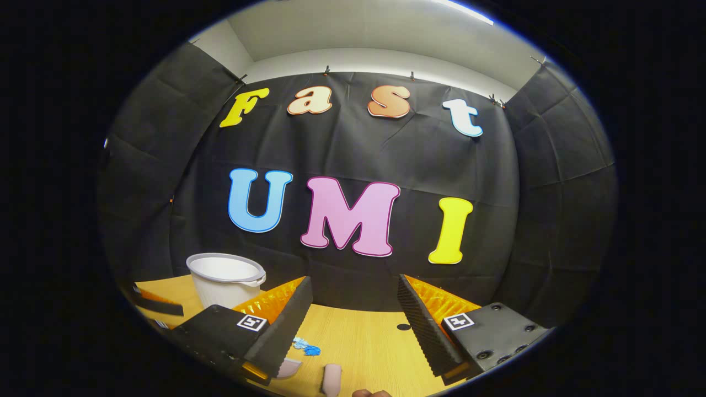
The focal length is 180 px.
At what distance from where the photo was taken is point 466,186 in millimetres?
627

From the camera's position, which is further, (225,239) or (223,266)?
(225,239)

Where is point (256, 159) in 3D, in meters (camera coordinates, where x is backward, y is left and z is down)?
(-0.671, 0.432, -0.217)

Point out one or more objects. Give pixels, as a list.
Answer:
- broom (331, 380)

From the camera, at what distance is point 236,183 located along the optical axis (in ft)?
2.157

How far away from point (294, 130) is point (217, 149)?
1.480ft

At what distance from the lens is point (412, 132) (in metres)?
0.665

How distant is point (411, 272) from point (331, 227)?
1.181ft

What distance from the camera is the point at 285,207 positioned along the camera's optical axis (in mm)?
643

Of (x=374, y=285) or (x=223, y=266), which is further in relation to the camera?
(x=374, y=285)

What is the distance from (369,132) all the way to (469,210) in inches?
21.87

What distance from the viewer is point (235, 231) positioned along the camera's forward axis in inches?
25.05

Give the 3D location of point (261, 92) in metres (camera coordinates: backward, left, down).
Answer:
(-0.722, 0.538, -0.722)

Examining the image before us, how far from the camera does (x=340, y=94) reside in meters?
0.707

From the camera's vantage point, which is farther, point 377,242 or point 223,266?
point 377,242

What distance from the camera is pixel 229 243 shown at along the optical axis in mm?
631

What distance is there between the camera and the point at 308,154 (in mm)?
664

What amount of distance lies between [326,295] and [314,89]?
1.100 meters
